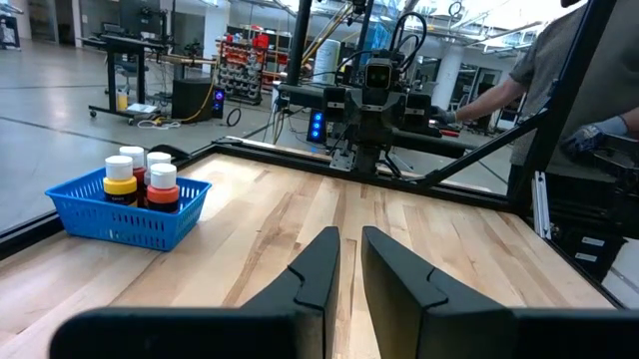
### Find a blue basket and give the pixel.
<90, 215>

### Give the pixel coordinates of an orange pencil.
This image doesn't seem to have an orange pencil in it.

